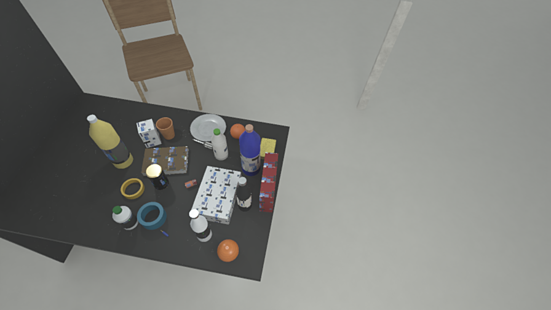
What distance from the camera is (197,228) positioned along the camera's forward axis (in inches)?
41.14

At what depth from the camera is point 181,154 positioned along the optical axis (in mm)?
1362

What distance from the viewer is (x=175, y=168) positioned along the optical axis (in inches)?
51.81

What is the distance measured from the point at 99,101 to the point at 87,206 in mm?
638

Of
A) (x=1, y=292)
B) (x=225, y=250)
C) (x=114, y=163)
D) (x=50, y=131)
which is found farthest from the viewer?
(x=1, y=292)

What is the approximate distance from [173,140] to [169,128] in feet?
0.294

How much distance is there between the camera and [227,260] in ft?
3.559

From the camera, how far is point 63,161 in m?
1.344

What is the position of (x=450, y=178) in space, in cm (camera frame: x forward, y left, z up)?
(212.9, -130.9, -17.7)

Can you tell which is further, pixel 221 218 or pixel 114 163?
pixel 114 163

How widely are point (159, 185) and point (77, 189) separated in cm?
37.4

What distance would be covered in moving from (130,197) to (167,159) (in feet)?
0.755

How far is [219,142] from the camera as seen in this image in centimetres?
127.5

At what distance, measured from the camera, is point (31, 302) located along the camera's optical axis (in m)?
1.562

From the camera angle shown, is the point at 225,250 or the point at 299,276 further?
the point at 299,276

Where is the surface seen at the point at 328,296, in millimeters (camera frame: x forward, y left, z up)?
(1649, -308, -817)

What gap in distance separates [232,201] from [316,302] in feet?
2.884

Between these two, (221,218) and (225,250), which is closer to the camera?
(225,250)

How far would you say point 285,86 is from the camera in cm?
259.3

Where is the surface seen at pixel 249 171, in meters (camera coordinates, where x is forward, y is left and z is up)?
(1.309, 0.117, -0.075)

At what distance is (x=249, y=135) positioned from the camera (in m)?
1.127

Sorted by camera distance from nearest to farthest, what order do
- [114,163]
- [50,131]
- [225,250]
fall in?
[225,250], [114,163], [50,131]

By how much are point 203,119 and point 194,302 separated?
40.25 inches
